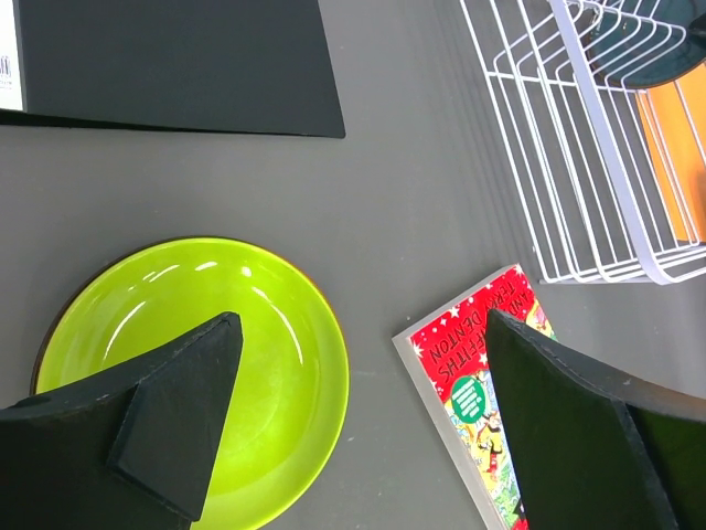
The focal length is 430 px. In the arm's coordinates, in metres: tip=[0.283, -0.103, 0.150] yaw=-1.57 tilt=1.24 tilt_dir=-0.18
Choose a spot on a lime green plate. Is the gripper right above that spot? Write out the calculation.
Lime green plate: pixel (285, 375)
Going straight down, the gripper lands at: (267, 357)
Gap right in the picture ≈ 0.012 m
Gap up in the picture ≈ -0.010 m
Picture right, in the arm's axes = (cos(yaw), sin(yaw)) = (cos(-1.57), sin(-1.57)) = (0.001, -1.000)
Picture up, in the arm's axes = (-sin(yaw), cos(yaw)) = (1.000, 0.001)
Move = gap right × picture right + gap up × picture up = 0.012 × (0.001, -1.000) + (-0.010) × (1.000, 0.001) = (-0.010, -0.012) m
Target = tip + move = (0.283, -0.103) + (-0.010, -0.012) = (0.273, -0.115) m
Distance to move = √((-0.010)² + (-0.012)²) = 0.016 m
Lined up (within 0.02 m)? 0.016 < 0.02, so yes
